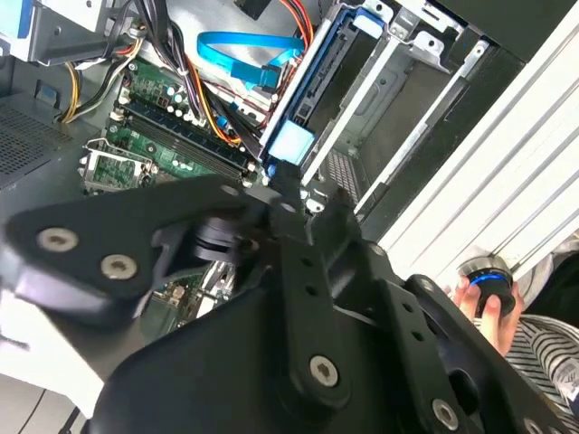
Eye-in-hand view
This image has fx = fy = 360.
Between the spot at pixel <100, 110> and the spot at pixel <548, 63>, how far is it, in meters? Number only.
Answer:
0.46
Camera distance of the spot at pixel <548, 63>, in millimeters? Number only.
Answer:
345
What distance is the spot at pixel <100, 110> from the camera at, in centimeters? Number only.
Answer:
38
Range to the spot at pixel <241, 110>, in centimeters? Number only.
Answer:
32
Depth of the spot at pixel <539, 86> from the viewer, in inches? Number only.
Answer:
14
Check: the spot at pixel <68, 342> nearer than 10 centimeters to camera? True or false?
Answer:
true
